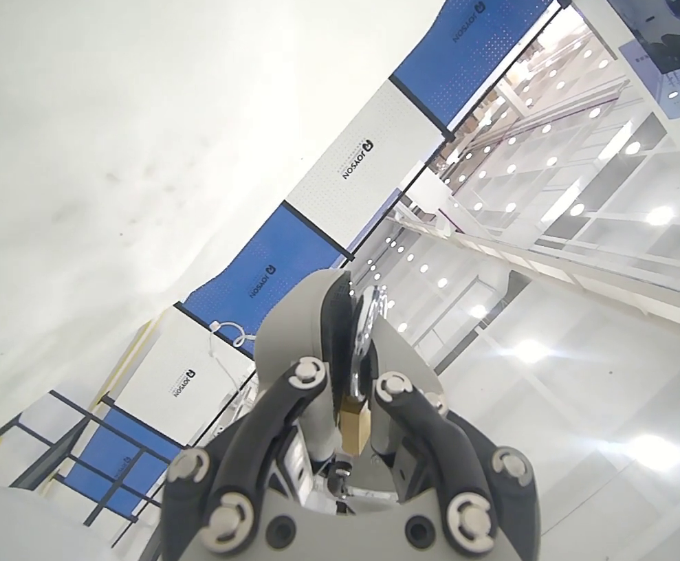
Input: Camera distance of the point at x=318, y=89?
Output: The depth is 29.4 cm.
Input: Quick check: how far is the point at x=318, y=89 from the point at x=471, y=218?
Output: About 1120.7 cm apart.
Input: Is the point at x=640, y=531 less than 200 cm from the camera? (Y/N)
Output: N
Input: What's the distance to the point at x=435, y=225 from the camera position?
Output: Estimated at 1151.7 cm.
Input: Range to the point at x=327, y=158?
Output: Maybe 303.6 cm.
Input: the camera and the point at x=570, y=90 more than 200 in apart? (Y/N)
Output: Y
